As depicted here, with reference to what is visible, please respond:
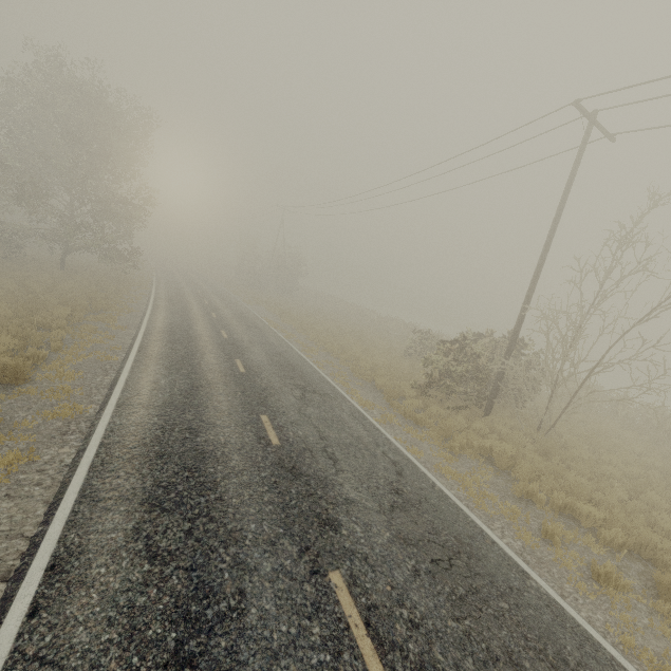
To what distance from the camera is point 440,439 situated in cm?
1097

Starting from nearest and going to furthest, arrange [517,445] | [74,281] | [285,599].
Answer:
1. [285,599]
2. [517,445]
3. [74,281]

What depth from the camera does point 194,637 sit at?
371 centimetres

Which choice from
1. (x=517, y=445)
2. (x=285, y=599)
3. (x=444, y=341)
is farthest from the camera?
(x=444, y=341)

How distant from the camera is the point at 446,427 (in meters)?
11.3

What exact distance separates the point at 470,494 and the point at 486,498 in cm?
48

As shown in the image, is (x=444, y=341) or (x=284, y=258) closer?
(x=444, y=341)

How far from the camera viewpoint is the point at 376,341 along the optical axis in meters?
25.6

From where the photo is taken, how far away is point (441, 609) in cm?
469

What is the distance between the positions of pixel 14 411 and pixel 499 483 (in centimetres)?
1183

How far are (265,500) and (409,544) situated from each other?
2.60 metres

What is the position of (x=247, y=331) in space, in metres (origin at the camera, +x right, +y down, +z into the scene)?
(-5.01, -0.22, 19.34)

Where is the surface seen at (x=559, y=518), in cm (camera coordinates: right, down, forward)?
(537, 439, 808)

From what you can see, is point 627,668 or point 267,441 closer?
point 627,668

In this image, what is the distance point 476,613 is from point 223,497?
4.25 m

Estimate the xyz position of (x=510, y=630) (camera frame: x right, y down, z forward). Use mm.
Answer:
(2418, 4068, 4645)

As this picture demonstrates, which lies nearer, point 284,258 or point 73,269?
point 73,269

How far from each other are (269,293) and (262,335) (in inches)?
1039

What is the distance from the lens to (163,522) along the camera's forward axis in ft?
16.9

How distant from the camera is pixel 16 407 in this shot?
25.1 feet

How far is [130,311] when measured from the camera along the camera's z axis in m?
18.7
